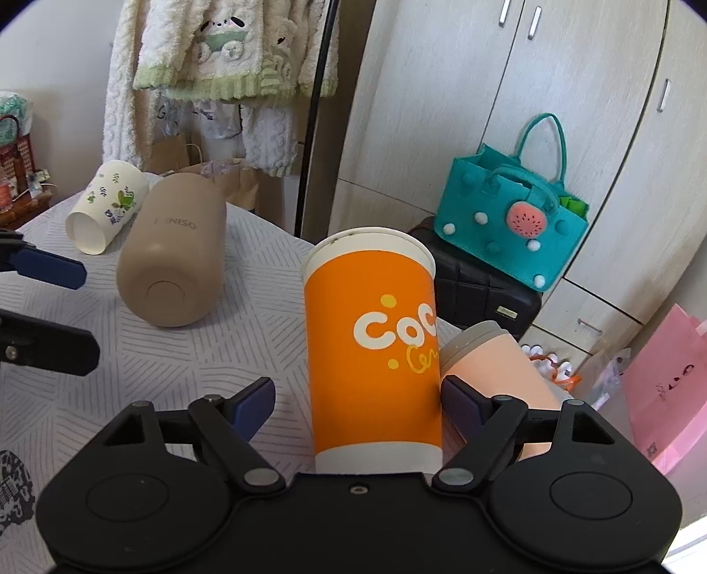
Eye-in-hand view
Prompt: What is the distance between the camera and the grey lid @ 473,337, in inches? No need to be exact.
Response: 7

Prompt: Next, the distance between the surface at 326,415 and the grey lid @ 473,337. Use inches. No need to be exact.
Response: 4

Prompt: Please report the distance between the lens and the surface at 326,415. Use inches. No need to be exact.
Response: 5

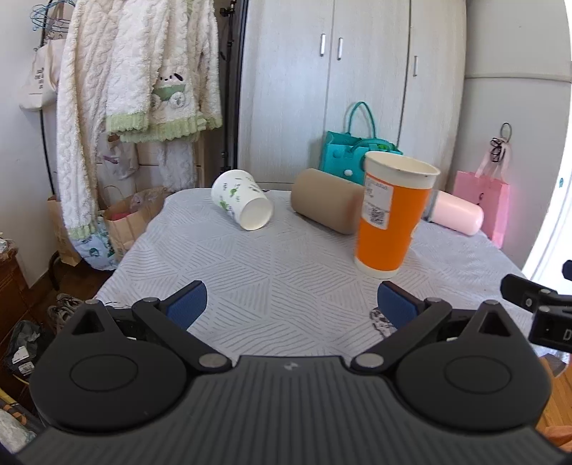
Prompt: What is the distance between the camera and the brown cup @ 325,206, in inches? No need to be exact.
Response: 15

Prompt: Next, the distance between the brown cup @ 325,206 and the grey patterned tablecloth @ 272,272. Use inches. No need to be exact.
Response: 5

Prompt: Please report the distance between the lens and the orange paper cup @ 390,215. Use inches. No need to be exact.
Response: 10

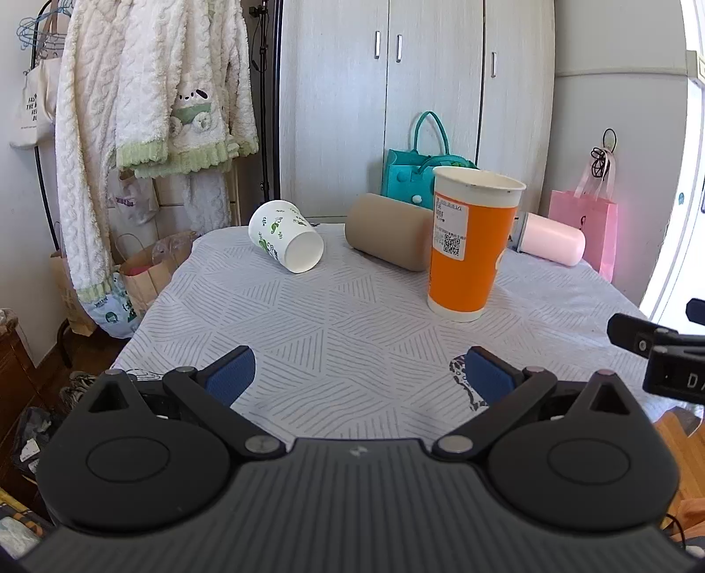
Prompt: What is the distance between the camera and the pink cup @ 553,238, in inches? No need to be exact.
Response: 17

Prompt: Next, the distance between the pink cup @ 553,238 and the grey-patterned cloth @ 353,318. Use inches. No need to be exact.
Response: 13

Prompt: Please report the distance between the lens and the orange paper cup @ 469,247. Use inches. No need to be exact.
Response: 10

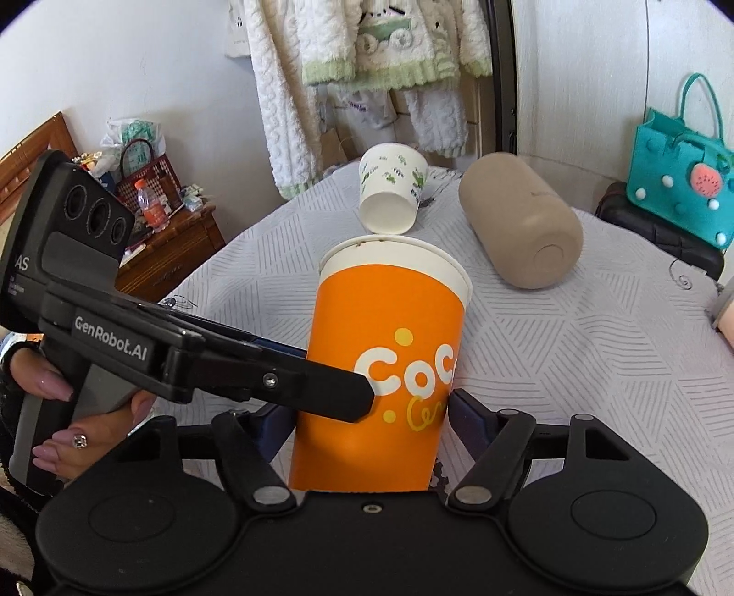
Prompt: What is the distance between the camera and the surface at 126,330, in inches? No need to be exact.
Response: 3

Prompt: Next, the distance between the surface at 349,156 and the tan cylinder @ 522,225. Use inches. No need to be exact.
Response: 56

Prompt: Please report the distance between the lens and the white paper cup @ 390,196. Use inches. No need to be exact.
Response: 11

